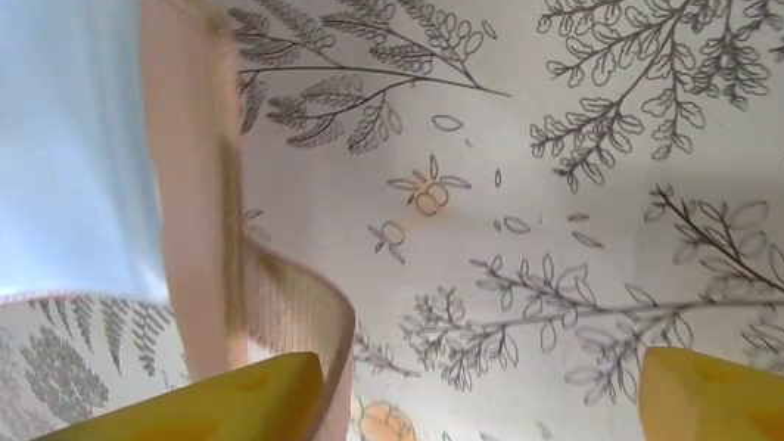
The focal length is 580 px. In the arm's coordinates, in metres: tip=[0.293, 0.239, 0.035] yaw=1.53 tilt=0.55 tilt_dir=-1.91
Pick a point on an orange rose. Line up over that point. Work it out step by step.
Orange rose: pixel (388, 431)
Spot straight below the gripper: (542, 310)
Gap right in the picture ~ -0.043 m
Gap up in the picture ~ -0.048 m
Picture right, in the arm's axes = (cos(yaw), sin(yaw)) = (cos(1.53), sin(1.53)) = (0.041, 0.999)
Picture up, in the arm's axes = (-sin(yaw), cos(yaw)) = (-0.999, 0.041)
Move = gap right * picture right + gap up * picture up = -0.043 * (0.041, 0.999) + (-0.048) * (-0.999, 0.041) = (0.046, -0.045) m
Goal = tip + move = (0.293, 0.239) + (0.046, -0.045) = (0.339, 0.194) m
Distance to move = sqrt(0.046**2 + (-0.045)**2) = 0.064 m
Lined up to begin with (within 0.02 m)? 0.064 >= 0.02, so no
